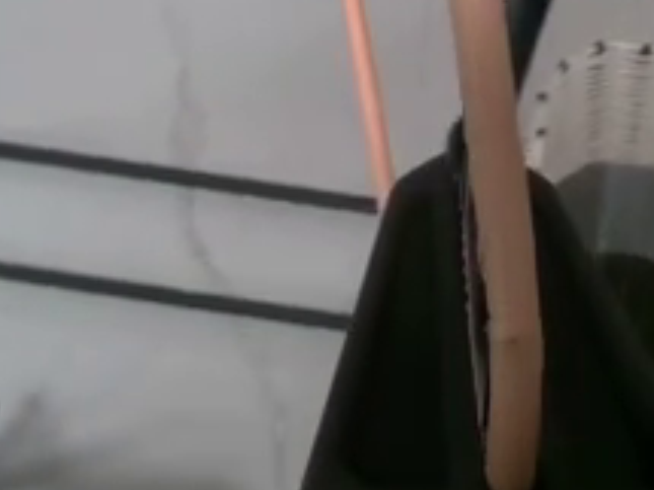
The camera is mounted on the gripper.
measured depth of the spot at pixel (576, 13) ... 124 centimetres
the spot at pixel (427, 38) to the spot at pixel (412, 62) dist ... 4 centimetres
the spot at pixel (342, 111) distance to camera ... 119 centimetres
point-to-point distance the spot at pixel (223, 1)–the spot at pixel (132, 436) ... 55 centimetres
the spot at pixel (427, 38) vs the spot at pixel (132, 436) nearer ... the spot at pixel (132, 436)
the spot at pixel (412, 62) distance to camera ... 122 centimetres
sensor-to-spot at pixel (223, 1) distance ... 124 centimetres
